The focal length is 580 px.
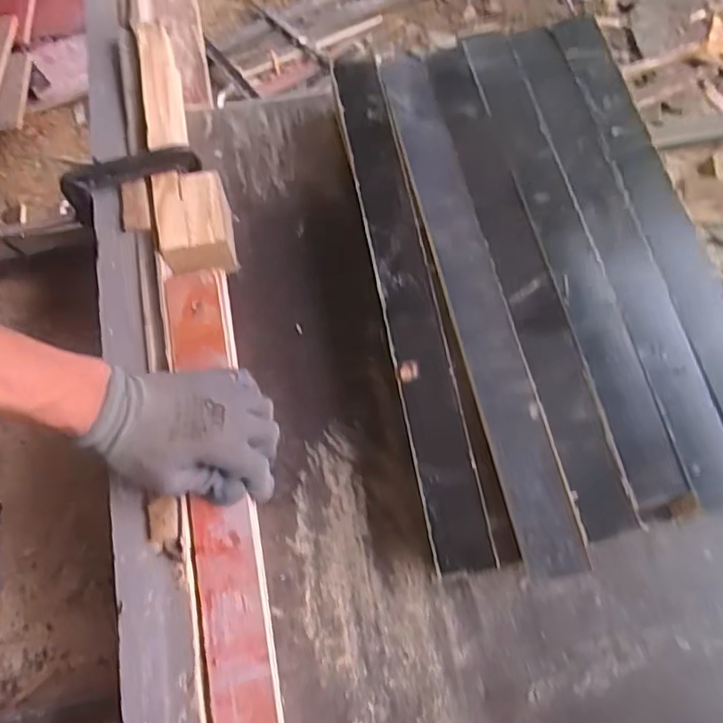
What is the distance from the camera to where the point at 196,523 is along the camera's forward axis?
0.475 m

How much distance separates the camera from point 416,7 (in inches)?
64.51

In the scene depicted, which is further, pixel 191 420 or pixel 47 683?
pixel 47 683

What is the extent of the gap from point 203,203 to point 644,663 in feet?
1.849

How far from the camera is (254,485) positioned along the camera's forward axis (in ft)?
1.555

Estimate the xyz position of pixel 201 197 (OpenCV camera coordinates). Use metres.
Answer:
(-0.155, -0.159, 0.561)

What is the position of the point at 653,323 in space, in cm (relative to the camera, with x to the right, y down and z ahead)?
(25.6, -3.3, 50.7)

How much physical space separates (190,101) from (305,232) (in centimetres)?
24.0

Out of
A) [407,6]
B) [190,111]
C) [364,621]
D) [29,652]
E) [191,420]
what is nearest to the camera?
[191,420]

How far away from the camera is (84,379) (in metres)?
0.409

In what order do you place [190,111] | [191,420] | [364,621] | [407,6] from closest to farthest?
1. [191,420]
2. [364,621]
3. [190,111]
4. [407,6]

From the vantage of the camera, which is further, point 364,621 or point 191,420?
point 364,621

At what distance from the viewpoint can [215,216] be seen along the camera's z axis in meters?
0.558

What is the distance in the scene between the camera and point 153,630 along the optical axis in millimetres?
437

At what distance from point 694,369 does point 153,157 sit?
1.725 feet

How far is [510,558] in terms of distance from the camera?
0.446m

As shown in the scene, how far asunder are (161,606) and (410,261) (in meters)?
0.352

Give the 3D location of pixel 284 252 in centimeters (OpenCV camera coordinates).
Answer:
(-8.1, -11.5, 61.2)

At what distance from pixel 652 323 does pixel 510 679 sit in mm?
324

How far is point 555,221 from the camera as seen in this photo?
54.5 cm

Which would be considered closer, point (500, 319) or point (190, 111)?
point (500, 319)

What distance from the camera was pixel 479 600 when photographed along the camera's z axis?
1.617 ft

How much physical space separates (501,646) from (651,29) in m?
1.818
